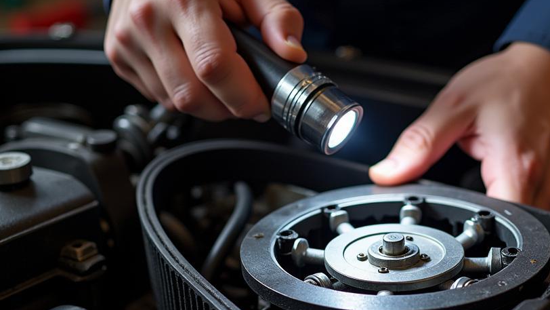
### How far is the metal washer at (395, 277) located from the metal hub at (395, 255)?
about 26 millimetres

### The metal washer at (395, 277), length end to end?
about 90 millimetres

